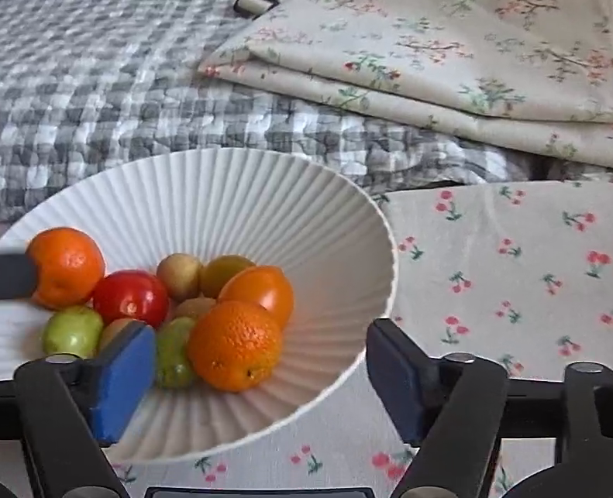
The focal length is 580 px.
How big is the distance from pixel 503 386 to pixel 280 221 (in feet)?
0.778

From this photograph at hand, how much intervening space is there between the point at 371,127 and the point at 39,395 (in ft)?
1.040

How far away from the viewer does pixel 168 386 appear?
238 mm

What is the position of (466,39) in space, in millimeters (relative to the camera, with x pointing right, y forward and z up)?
(133, 437, 167)

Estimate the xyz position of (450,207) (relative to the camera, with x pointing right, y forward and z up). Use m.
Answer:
(0.082, 0.324, 0.023)

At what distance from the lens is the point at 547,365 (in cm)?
24.9

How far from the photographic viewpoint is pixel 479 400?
85 millimetres

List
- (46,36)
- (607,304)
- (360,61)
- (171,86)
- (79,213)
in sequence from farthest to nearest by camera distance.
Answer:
(46,36)
(171,86)
(360,61)
(79,213)
(607,304)

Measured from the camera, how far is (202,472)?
228 mm

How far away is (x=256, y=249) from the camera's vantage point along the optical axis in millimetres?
314

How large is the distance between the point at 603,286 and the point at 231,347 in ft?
0.621

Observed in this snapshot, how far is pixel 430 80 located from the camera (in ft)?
1.195

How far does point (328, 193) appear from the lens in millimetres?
313

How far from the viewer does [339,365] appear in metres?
0.220

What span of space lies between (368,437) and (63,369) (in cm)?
17.0

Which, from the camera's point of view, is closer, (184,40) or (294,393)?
(294,393)

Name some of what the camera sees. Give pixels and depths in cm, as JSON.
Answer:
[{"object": "cherry-print cloth", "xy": [608, 277], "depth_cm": 27.5}, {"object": "red tomato", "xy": [130, 296], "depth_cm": 26.6}, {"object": "green fruit", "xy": [71, 330], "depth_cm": 24.1}, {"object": "white ribbed bowl", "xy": [323, 200], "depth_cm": 31.1}]

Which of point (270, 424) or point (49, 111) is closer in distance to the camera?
point (270, 424)
